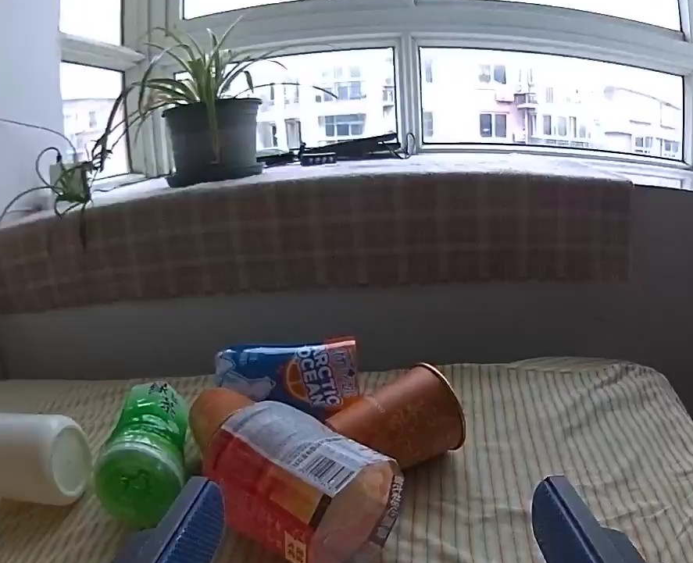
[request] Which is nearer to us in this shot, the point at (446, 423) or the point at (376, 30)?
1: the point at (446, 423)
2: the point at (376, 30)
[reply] 1
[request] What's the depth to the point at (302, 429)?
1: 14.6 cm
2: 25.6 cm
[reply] 2
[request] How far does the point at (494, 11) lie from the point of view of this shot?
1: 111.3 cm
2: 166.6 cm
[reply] 1
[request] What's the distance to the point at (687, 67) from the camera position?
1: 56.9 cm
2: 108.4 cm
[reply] 2
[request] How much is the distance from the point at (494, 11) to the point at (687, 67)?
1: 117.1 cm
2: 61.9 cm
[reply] 2
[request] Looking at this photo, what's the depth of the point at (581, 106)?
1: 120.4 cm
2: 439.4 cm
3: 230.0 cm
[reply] 1
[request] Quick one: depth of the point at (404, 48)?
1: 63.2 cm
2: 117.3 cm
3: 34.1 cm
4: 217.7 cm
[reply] 2
